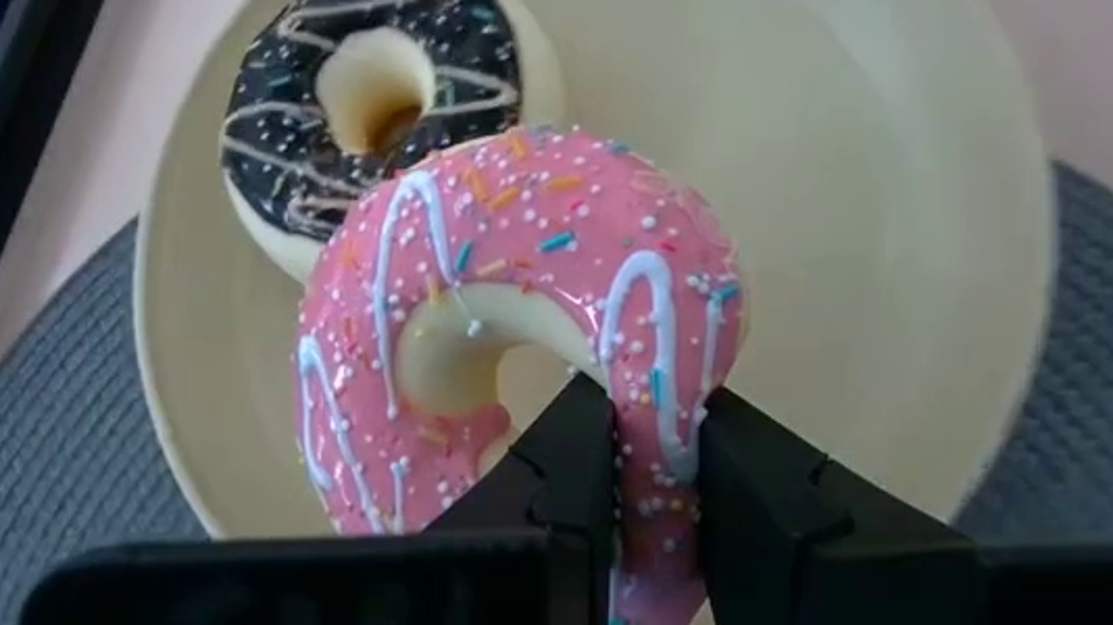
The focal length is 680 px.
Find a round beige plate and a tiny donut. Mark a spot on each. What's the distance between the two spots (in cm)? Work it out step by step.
Round beige plate: at (770, 28), depth ~ 16.3 cm
Tiny donut: at (401, 65), depth ~ 15.3 cm
Difference across the image ~ 8.7 cm
Depth difference = 16.3 - 15.3 = 1.0 cm
Distance = sqrt(difference across the image**2 + depth difference**2) = sqrt(8.7**2 + 1.0**2) = 8.8 cm
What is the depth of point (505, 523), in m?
0.060
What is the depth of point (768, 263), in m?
0.150
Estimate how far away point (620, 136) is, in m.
0.166
